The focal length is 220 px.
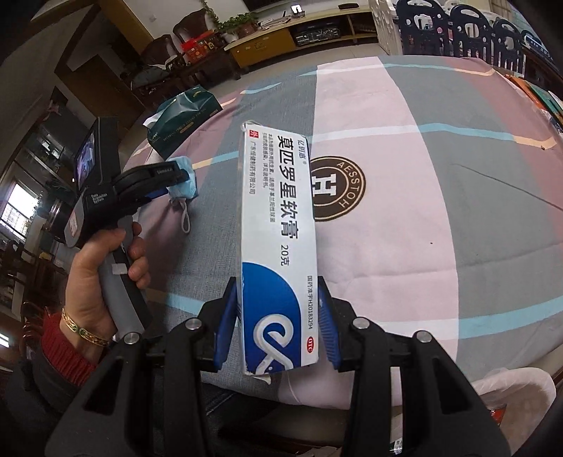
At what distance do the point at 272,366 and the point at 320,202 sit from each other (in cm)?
14.8

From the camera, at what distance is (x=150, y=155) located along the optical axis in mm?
453

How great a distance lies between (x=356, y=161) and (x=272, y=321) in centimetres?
17.8

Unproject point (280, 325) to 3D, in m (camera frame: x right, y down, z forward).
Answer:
(0.001, 0.048, 0.100)

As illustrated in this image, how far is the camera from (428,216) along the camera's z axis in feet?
0.496

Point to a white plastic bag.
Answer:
[514, 390]

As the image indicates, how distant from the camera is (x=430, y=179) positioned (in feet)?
0.537

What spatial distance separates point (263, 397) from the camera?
0.137 m

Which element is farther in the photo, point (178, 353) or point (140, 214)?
point (140, 214)

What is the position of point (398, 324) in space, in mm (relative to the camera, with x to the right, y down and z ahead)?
(85, 69, 126)

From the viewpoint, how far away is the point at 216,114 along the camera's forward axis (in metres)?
0.362

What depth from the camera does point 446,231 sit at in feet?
0.455

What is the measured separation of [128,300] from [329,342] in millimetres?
173

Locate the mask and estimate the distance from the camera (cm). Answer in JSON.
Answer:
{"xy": [189, 190], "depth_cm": 24.9}

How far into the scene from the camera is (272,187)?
0.112 meters

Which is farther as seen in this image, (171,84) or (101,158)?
(171,84)

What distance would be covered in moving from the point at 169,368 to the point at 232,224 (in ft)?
0.614

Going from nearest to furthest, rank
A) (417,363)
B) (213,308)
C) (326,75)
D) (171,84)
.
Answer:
1. (417,363)
2. (213,308)
3. (326,75)
4. (171,84)

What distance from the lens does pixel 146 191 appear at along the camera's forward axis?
16.8 centimetres
